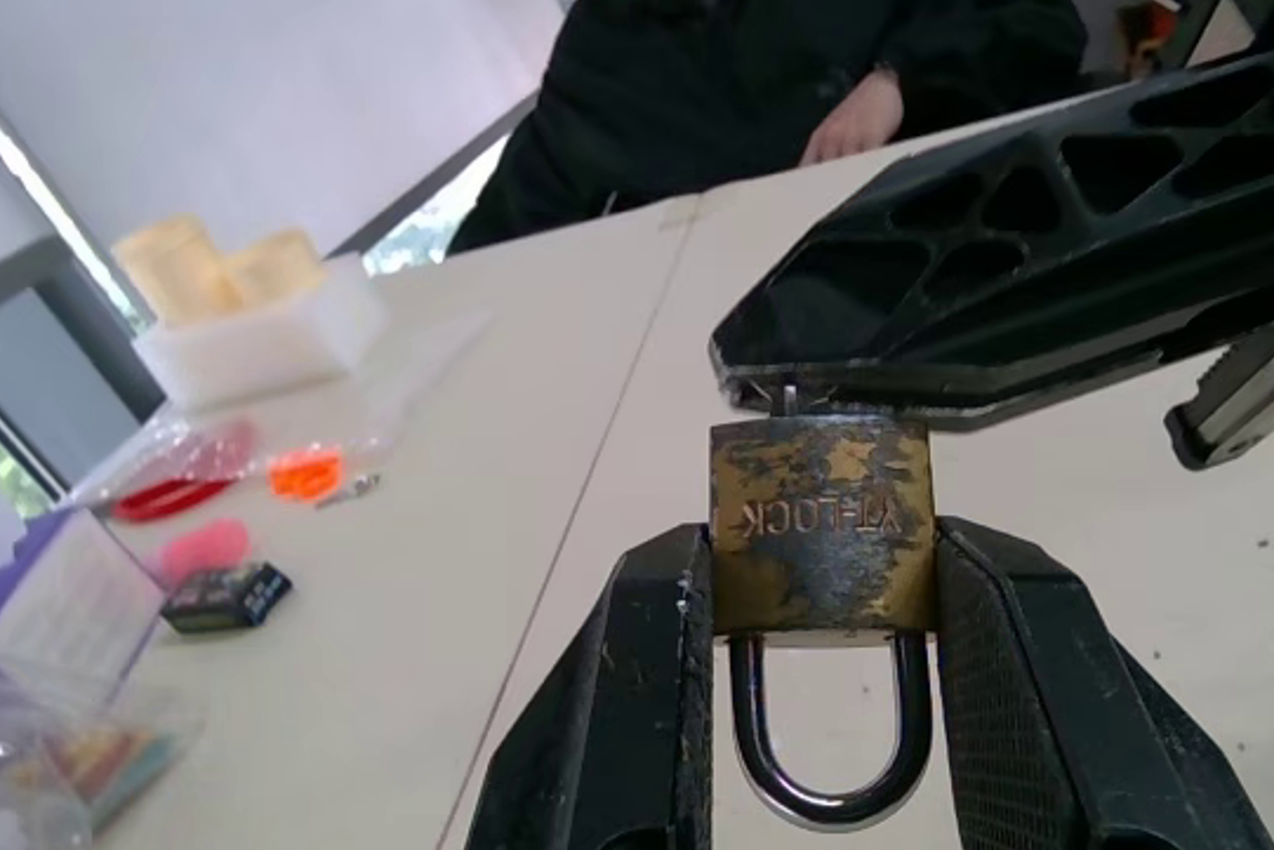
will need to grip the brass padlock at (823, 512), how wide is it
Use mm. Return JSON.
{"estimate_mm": 22}

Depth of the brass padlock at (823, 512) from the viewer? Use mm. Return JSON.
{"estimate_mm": 92}

